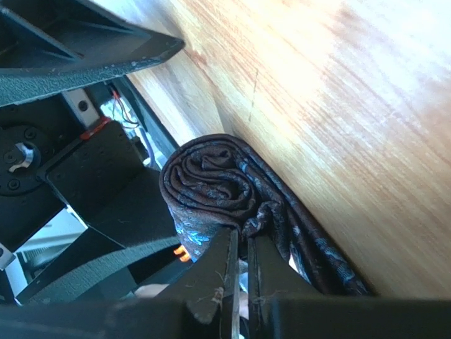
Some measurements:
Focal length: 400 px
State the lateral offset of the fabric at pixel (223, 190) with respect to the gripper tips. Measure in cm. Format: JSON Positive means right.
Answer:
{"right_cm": -0.8}
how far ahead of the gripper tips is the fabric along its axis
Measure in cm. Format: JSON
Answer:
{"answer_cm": 0.9}
